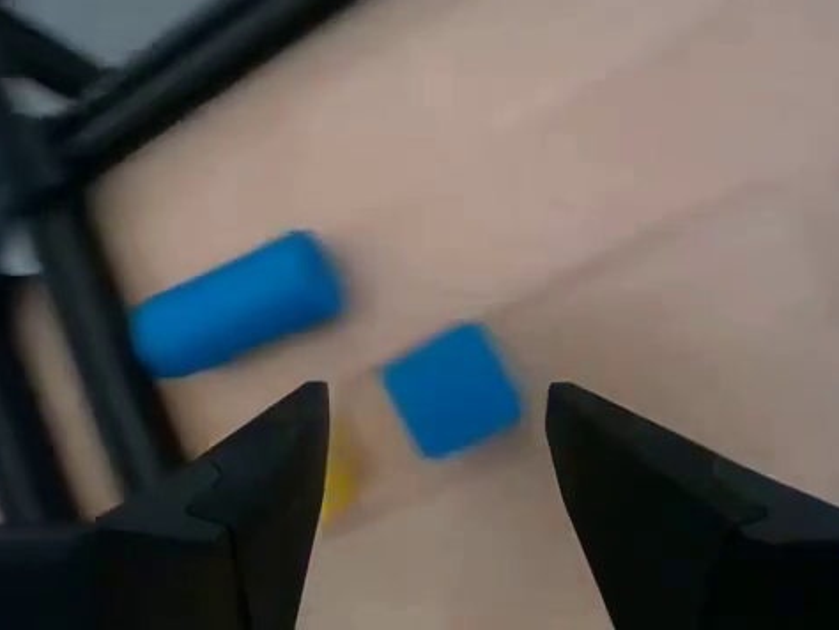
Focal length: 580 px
1. Suppose the blue block at (455, 397) is pushed on its right side, camera view. Does it slide toward the blue cylinder at (269, 294)?
yes
2. If a gradient fades the image to black at its top edge, which of the blue block at (455, 397) or the blue cylinder at (269, 294) would be dimmed more?
the blue cylinder
3. Tearing strips off a print of this image starting at its bottom, which of the blue cylinder at (269, 294) or the blue block at (455, 397) is torn away first?
the blue block
4. From the camera's view, does putting your hand on the right side of the blue cylinder at (269, 294) and pushing move the blue cylinder at (269, 294) toward the blue block at (455, 397)?
no
